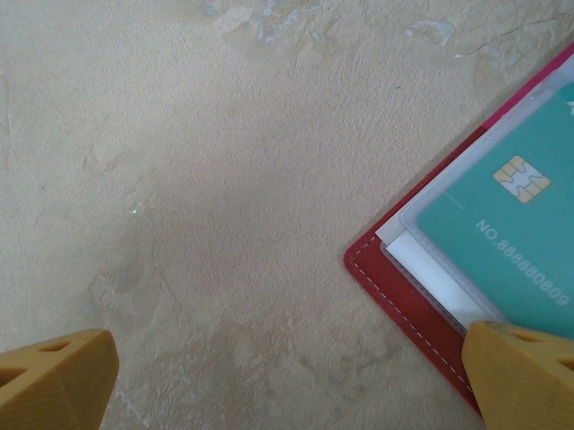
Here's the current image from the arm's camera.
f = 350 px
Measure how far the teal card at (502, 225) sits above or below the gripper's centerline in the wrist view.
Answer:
up by 0.028 m
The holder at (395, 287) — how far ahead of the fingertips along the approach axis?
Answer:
0.015 m
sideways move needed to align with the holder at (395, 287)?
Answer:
right by 0.033 m
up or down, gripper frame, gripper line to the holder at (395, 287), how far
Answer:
up by 0.006 m
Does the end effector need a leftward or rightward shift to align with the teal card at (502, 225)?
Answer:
right
